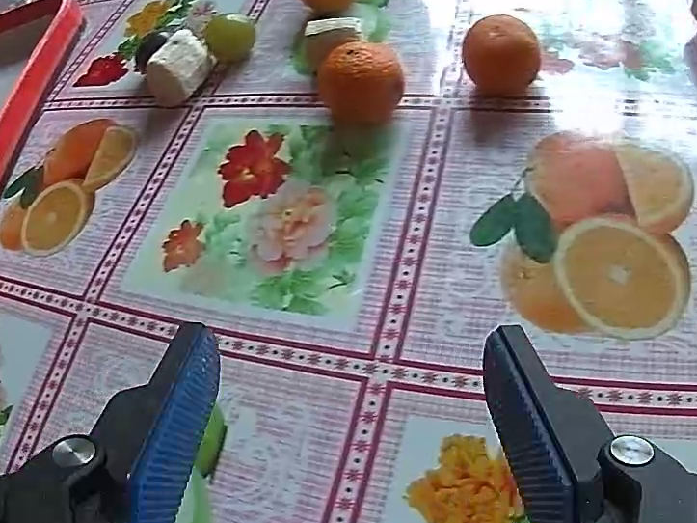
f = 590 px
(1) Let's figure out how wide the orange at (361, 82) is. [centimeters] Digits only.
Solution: 3.5
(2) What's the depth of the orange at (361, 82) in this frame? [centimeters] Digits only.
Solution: 23.3
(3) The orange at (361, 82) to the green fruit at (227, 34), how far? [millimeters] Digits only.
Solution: 103
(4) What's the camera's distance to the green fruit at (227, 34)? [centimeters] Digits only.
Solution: 30.1
